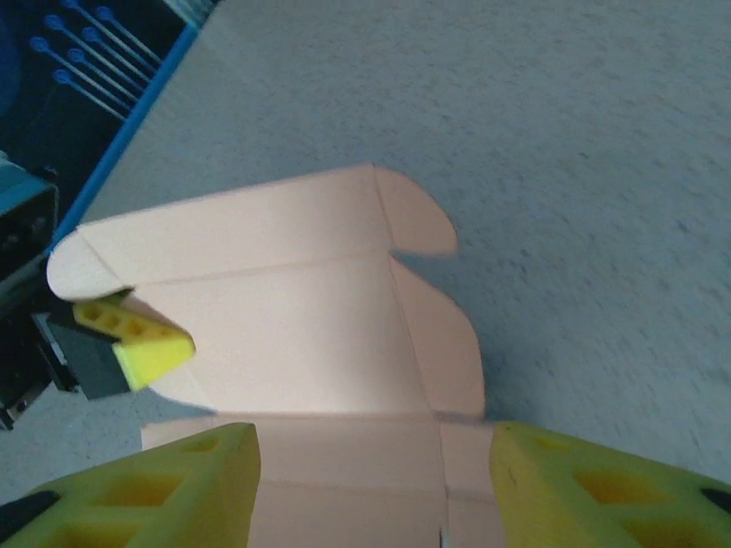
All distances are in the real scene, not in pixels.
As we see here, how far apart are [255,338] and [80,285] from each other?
0.301ft

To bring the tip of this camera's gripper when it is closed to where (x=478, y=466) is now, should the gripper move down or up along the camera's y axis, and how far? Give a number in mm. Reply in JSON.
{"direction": "down", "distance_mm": 61}

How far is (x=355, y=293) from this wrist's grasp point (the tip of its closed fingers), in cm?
11.3

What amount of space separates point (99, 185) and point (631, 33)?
26.54 inches

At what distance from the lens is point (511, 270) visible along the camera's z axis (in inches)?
10.41

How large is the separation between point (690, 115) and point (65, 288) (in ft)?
1.135

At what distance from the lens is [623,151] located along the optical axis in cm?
25.7

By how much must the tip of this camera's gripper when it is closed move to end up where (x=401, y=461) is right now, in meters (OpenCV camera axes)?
(0.017, 0.066, 0.152)

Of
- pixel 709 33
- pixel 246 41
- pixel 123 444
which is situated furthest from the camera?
pixel 246 41

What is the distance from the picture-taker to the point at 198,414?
352 millimetres

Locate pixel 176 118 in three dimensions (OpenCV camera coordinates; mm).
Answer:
(-254, -213, 591)

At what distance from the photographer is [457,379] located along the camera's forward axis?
211 millimetres

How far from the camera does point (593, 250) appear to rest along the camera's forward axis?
0.800 ft

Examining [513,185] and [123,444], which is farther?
[123,444]

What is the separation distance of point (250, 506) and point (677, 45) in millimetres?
329

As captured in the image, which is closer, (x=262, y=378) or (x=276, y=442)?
(x=262, y=378)

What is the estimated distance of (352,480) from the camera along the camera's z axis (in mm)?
258

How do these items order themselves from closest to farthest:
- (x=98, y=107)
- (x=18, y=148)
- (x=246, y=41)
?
1. (x=246, y=41)
2. (x=18, y=148)
3. (x=98, y=107)

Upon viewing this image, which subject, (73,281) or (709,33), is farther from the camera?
(709,33)

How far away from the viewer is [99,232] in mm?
208

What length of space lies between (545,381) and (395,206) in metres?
0.128

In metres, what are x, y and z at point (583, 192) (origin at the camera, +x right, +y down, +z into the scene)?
(0.126, -0.050, 0.260)

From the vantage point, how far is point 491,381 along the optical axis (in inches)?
9.65

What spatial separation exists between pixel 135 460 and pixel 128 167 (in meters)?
0.634

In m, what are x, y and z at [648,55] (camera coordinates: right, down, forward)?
(0.172, -0.137, 0.271)

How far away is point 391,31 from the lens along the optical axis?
41.6cm

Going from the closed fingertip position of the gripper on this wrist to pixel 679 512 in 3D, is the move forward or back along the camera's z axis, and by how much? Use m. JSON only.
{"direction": "back", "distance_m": 0.036}
